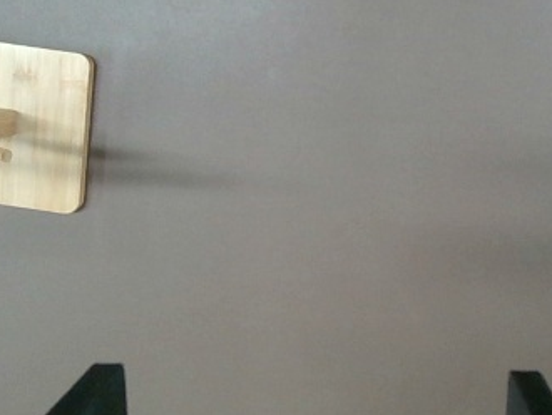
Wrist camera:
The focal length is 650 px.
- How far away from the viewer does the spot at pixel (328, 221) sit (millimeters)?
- 649 millimeters.
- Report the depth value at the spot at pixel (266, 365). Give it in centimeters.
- 68.9 centimeters.
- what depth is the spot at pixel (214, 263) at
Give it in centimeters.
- 67.4 centimeters.
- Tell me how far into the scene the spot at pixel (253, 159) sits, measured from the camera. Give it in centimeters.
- 64.7 centimeters.
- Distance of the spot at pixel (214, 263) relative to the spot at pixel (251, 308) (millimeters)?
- 60 millimeters.
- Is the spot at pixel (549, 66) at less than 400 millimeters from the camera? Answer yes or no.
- No.
